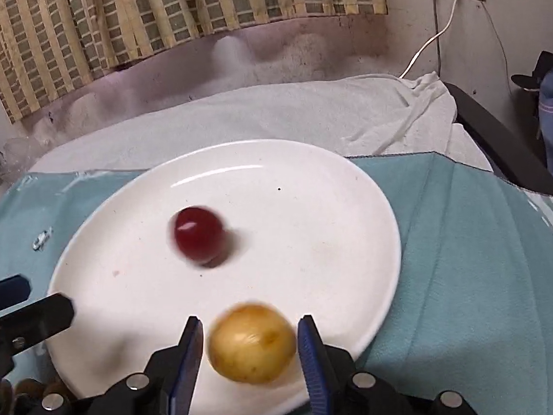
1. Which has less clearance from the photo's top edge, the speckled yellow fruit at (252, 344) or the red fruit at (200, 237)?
the red fruit
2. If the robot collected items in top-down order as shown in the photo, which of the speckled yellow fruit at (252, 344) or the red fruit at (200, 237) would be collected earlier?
the red fruit
